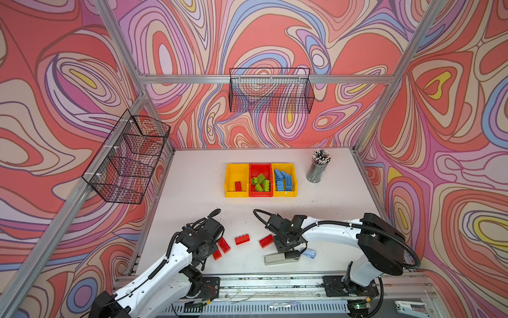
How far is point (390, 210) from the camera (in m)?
0.984
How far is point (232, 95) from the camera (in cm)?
96.2
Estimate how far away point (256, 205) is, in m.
1.011
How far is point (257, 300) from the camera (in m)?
0.723
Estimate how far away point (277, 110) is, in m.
1.099
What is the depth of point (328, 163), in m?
0.971
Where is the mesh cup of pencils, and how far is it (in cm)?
(321, 157), 95.3 cm
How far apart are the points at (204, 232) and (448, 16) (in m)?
1.144
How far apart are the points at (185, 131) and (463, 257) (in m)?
1.333
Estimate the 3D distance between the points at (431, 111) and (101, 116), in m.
1.245
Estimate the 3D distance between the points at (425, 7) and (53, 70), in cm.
127.8
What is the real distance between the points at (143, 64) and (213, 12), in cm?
39.1
